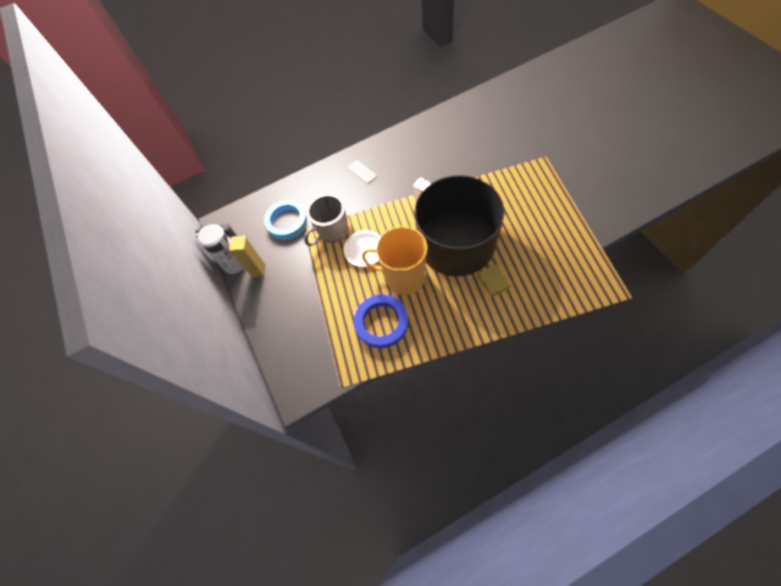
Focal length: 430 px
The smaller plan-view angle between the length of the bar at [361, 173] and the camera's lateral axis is 47 degrees.
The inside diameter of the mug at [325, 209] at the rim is 8 centimetres.
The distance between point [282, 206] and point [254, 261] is 18 centimetres.
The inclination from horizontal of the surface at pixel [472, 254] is 89 degrees.
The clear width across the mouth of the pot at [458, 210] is 18 centimetres.
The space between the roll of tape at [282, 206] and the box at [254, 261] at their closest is 7 centimetres.
